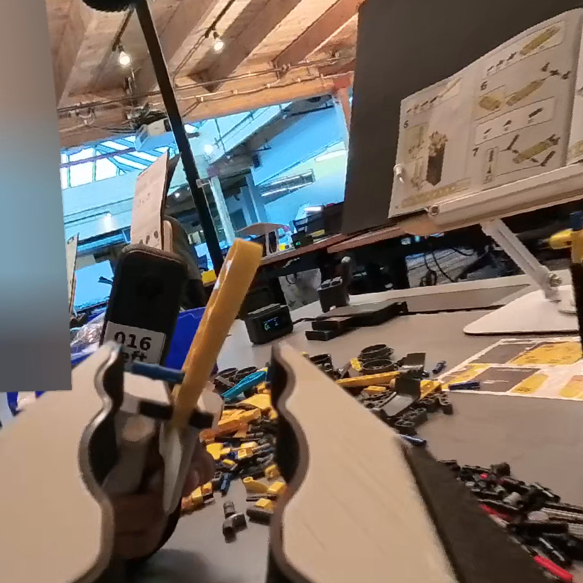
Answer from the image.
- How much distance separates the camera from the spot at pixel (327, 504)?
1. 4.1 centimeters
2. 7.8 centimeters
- 2
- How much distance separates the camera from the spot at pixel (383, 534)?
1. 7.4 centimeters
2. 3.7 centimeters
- 1
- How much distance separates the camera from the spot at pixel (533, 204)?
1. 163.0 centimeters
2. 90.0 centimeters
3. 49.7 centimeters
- 3
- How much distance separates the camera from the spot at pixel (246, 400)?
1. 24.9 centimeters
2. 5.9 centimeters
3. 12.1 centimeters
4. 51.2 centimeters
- 4
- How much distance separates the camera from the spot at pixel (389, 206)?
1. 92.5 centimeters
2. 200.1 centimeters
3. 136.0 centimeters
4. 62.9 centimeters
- 4
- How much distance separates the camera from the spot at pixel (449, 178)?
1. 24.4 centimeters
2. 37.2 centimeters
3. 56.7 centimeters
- 3
